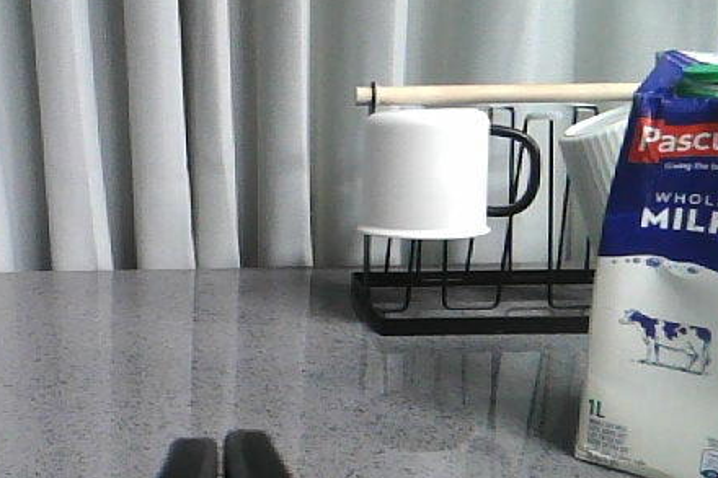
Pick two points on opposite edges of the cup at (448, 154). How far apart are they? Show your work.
True size: about 8.9 cm
Opposite edges: (448, 108), (448, 239)
Size in pixels = 239 - 108 = 131 px
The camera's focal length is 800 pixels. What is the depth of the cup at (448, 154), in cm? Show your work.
Depth = focal length * true size / size in pixels = 800 * 8.9 / 131 = 54.4 cm
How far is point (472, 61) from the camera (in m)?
0.76
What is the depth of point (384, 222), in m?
0.57
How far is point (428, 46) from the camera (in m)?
0.77
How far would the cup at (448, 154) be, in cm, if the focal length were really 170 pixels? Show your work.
Depth = focal length * true size / size in pixels = 170 * 8.9 / 131 = 11.5 cm
